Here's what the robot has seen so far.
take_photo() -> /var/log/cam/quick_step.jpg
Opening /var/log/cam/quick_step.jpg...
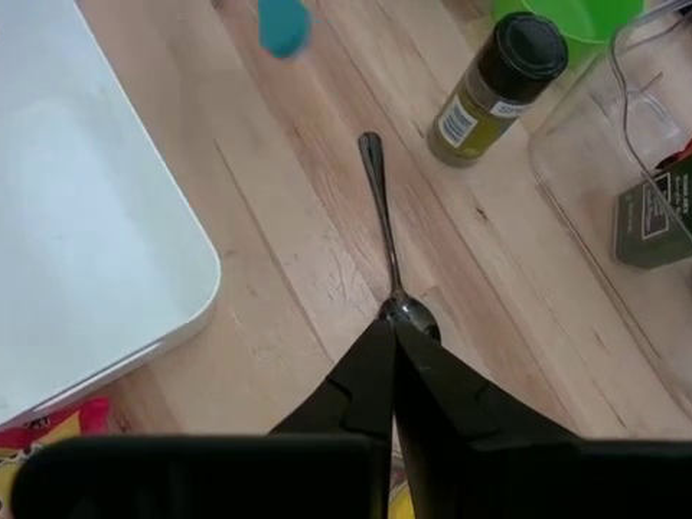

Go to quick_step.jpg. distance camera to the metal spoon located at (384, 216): 32.0 cm
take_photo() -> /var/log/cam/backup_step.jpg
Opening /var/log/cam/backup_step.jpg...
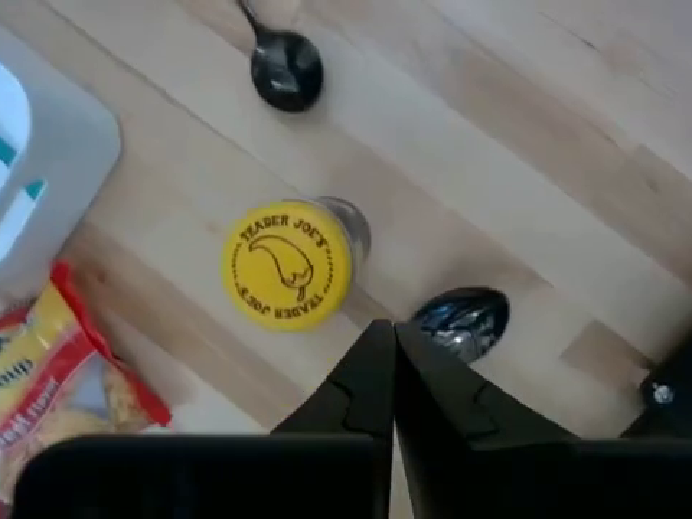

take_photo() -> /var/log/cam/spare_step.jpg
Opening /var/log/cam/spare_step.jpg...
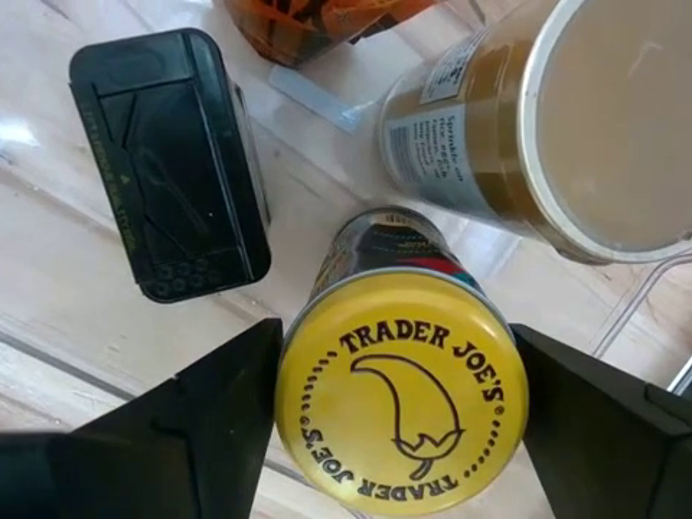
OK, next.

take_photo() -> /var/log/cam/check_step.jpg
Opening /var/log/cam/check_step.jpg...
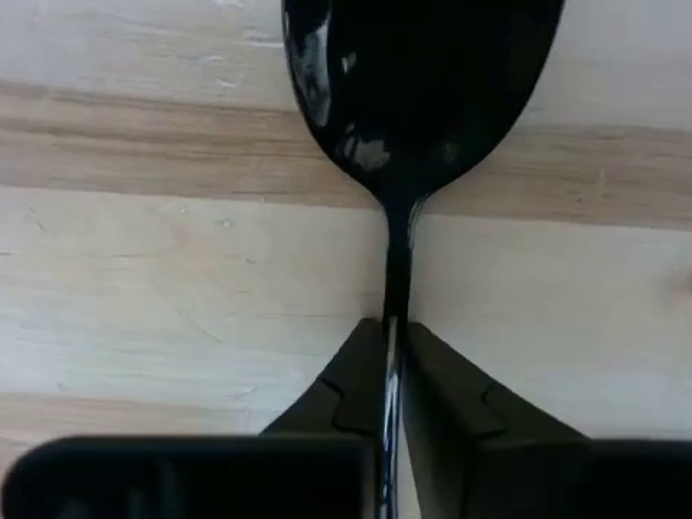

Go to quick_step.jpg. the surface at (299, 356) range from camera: 28.5 cm
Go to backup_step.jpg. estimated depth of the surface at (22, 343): 27.0 cm
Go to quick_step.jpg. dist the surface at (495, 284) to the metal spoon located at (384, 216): 9.0 cm
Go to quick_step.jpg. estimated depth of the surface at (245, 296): 28.9 cm
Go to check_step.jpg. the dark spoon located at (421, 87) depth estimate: 8.5 cm
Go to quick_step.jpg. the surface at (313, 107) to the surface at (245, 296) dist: 14.5 cm
